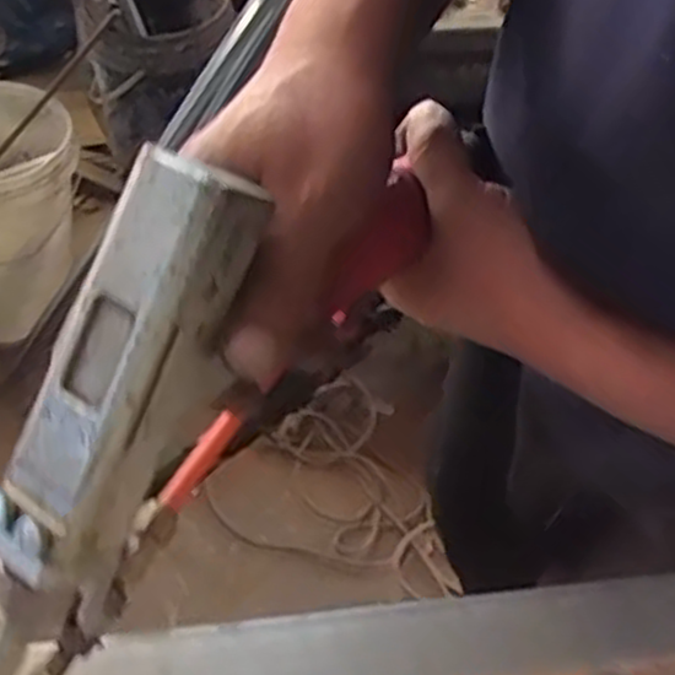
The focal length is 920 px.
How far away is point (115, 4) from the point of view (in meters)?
1.705

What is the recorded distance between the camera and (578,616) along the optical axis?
0.419m

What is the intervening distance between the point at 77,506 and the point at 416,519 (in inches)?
49.55

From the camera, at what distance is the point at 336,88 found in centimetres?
30.6

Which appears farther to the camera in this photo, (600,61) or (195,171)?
(600,61)

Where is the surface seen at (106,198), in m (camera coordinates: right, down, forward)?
(-0.504, -0.302, 1.960)

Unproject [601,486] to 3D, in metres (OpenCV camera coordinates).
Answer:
(0.148, 0.082, 0.544)

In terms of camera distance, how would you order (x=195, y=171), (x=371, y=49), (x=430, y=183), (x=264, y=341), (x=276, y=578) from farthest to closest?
(x=276, y=578) > (x=430, y=183) > (x=371, y=49) > (x=264, y=341) > (x=195, y=171)

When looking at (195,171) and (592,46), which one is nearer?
(195,171)

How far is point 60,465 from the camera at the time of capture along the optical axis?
27.0 cm

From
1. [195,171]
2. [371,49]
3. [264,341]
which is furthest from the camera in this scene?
[371,49]

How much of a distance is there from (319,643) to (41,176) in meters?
1.196

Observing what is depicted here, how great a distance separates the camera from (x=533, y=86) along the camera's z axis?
36.1cm

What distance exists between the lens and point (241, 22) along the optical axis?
1.238 metres

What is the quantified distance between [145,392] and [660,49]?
0.182 m

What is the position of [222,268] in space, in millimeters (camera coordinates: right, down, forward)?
(-34, -21, 272)

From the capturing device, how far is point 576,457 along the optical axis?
55.8 centimetres

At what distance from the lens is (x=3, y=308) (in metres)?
1.581

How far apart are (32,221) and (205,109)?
14.37 inches

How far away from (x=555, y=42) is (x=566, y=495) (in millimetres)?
317

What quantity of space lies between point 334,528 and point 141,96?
95.4 centimetres

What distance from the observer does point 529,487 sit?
63.2cm
